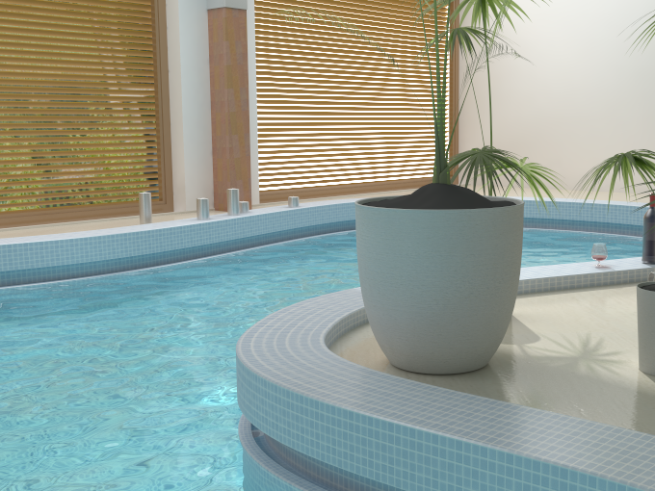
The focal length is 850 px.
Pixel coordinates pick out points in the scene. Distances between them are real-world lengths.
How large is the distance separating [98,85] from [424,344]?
22.5 ft

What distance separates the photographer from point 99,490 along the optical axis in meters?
2.91

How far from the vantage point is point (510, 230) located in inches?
122

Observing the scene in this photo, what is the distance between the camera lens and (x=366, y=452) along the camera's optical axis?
2602 millimetres

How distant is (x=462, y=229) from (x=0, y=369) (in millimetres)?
2620

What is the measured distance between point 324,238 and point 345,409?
257 inches

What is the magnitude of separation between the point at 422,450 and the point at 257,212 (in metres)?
6.32

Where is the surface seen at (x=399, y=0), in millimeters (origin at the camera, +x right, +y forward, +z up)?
(1039, 12292, 3548)

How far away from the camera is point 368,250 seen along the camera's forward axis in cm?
319

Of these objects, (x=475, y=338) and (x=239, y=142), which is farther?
(x=239, y=142)

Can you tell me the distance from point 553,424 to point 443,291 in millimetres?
741

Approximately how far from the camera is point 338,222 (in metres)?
9.68

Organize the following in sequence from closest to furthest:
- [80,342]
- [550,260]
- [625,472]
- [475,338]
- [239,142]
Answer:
[625,472] < [475,338] < [80,342] < [550,260] < [239,142]

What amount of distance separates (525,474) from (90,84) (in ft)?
25.4

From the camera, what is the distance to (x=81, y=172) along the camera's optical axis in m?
9.02

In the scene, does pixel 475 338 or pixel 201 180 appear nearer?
pixel 475 338

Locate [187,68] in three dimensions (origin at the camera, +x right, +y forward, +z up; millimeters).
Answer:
(-1495, 9269, 1895)

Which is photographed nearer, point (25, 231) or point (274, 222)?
point (25, 231)

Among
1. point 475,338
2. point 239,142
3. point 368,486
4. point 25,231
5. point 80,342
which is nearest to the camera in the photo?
point 368,486

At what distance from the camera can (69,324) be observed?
5.35m

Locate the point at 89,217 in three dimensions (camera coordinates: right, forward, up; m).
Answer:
(-2.41, 8.85, 0.29)

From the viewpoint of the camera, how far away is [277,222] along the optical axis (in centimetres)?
872

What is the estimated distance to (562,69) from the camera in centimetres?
1186
